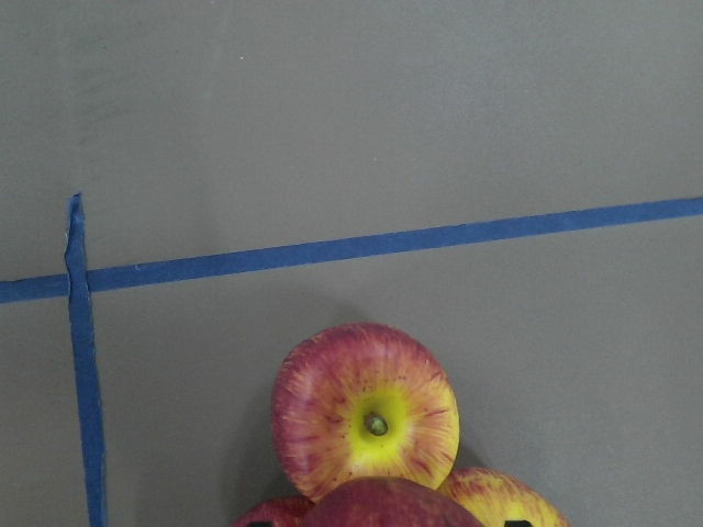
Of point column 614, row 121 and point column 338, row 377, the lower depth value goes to point column 338, row 377.
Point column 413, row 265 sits 246 mm from the camera.
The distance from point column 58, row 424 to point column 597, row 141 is 291 mm.
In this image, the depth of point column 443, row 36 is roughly 259 mm.
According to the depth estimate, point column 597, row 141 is 262 mm from the camera.
